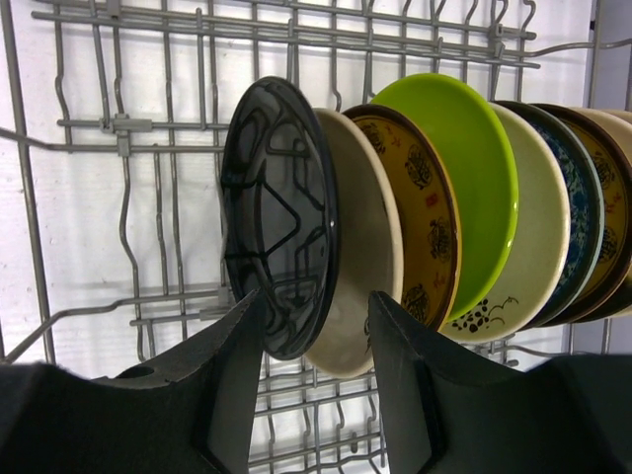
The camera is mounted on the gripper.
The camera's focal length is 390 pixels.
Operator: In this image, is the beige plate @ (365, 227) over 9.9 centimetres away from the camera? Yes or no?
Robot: yes
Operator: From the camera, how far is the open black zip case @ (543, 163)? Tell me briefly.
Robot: This image doesn't seem to have an open black zip case in it.
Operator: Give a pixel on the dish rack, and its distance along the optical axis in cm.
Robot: (99, 123), 24.0 centimetres
